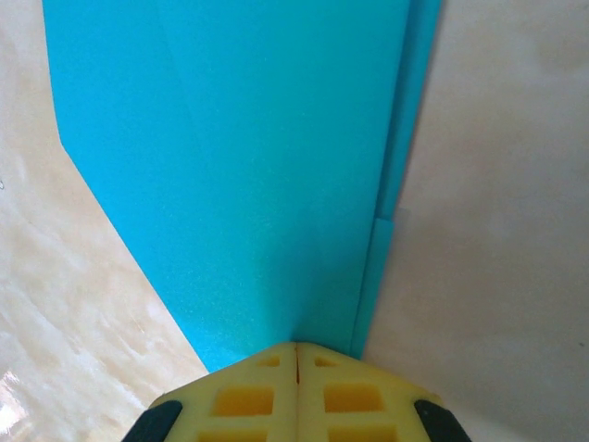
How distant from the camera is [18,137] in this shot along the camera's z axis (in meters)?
0.115

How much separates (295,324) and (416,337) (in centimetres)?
2.8

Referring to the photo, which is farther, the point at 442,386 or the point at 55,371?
the point at 55,371

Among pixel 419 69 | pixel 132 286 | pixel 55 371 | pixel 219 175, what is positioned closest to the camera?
pixel 419 69

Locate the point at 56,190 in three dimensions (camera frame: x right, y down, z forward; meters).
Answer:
(-0.076, -0.010, 0.115)

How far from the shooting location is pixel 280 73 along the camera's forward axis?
0.234 ft

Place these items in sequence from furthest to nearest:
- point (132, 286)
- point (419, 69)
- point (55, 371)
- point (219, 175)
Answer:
point (55, 371)
point (132, 286)
point (219, 175)
point (419, 69)

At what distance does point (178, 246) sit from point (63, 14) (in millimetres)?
65

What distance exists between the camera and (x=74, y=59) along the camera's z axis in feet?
0.309

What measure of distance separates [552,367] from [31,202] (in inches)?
6.01

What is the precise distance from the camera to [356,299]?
8.0 centimetres

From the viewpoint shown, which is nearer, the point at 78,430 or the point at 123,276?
the point at 123,276

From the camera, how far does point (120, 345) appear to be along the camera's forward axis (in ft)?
0.412

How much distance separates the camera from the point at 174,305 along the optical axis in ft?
0.349

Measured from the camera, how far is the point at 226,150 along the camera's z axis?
0.083 meters

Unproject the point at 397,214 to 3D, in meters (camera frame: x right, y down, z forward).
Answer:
(0.020, -0.001, 0.072)

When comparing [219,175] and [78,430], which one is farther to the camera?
[78,430]

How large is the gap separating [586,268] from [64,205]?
136 mm

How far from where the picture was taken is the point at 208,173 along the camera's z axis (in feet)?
0.285

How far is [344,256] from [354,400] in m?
0.029

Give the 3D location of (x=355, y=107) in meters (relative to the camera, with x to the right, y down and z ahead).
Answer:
(0.011, -0.021, 0.067)

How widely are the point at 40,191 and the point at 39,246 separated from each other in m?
0.023

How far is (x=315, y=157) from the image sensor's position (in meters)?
0.074
